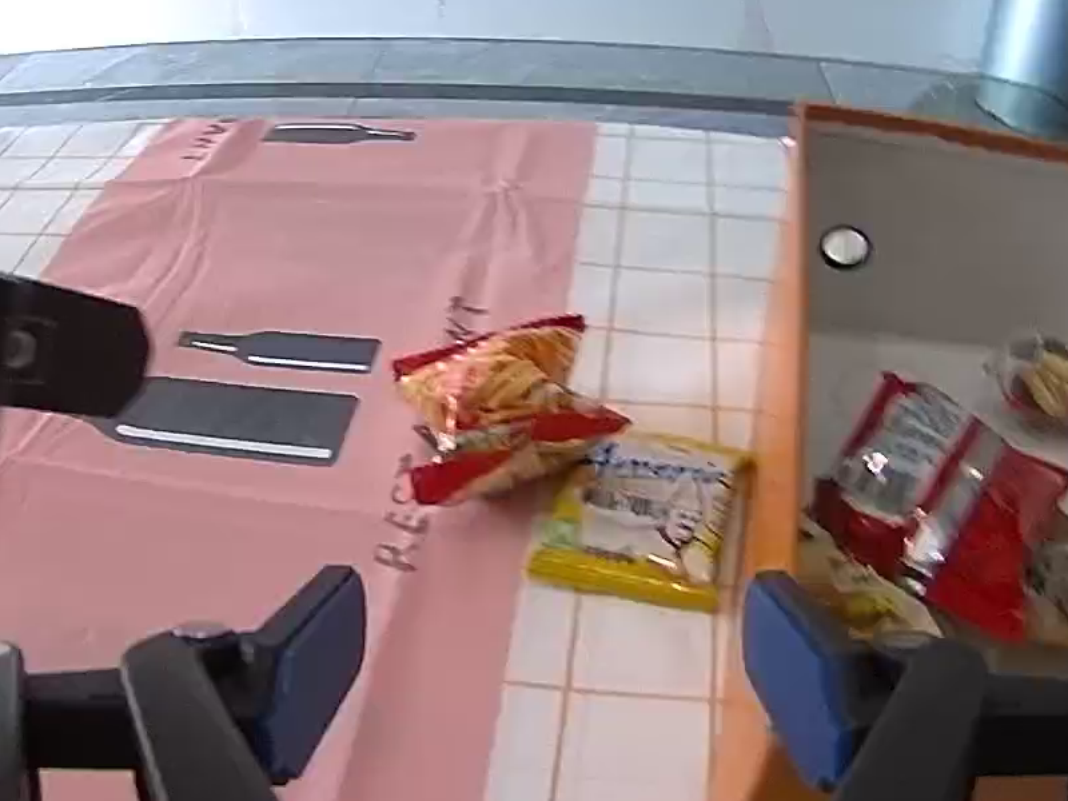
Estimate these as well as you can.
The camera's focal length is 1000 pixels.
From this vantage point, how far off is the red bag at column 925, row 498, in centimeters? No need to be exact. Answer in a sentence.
Measured from the camera, the red bag at column 925, row 498 is 30 cm away.

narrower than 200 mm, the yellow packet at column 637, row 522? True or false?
true

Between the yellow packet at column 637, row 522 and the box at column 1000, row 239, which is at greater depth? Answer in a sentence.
Between the yellow packet at column 637, row 522 and the box at column 1000, row 239, the more distant from the lens is the box.

